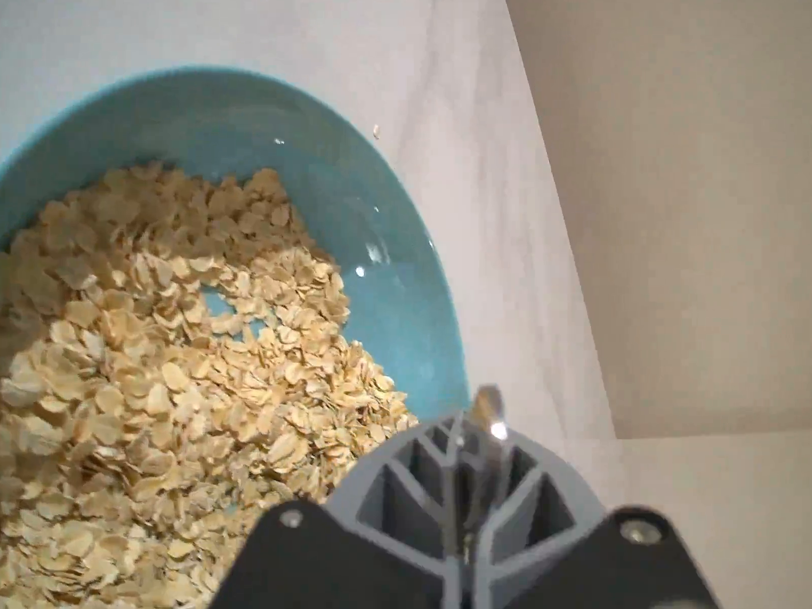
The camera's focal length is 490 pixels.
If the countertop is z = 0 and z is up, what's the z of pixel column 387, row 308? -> approx. 2.7 centimeters
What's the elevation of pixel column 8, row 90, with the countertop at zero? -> approx. 0.0 centimeters
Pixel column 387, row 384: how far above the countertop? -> approx. 2.0 centimeters
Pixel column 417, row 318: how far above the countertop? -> approx. 3.8 centimeters
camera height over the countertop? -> approx. 14.5 centimeters
